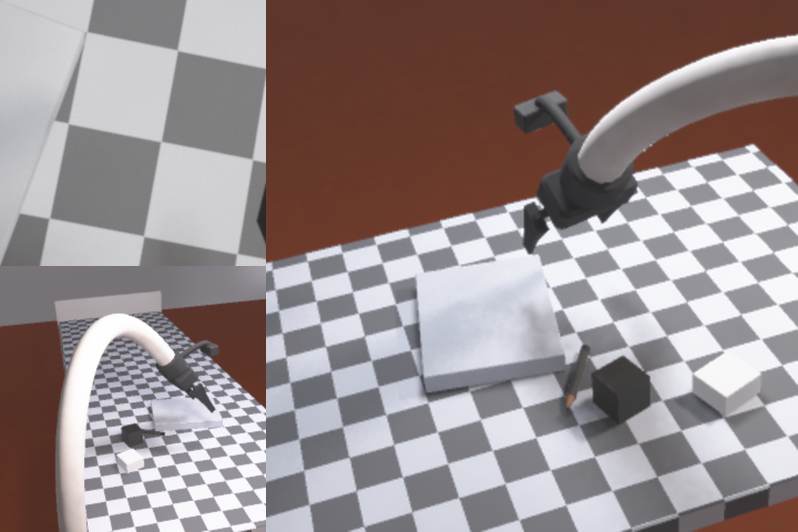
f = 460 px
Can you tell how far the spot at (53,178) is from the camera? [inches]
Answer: The distance from the camera to the spot at (53,178) is 8.7 inches.
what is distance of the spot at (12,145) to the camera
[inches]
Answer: From the viewpoint of this photo, the spot at (12,145) is 7.7 inches away.
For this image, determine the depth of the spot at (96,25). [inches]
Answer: From the lens, the spot at (96,25) is about 8.8 inches away.
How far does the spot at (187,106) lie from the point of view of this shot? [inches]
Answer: In this image, the depth of the spot at (187,106) is roughly 9.0 inches.
